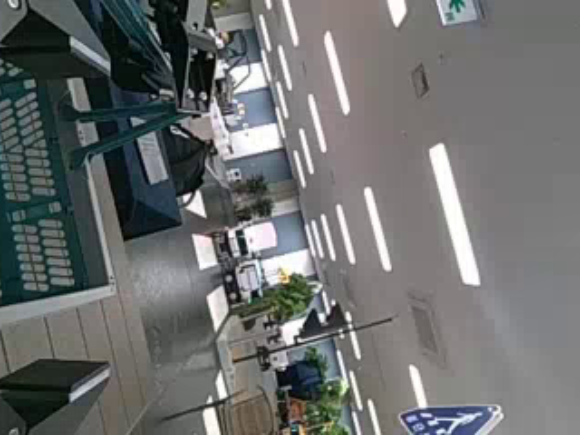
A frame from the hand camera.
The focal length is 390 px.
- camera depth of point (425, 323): 4543 millimeters
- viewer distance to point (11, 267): 358 millimeters
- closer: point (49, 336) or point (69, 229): point (69, 229)
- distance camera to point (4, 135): 366 millimeters
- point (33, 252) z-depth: 362 millimeters
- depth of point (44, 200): 363 millimeters
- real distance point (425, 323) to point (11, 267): 4726 millimeters
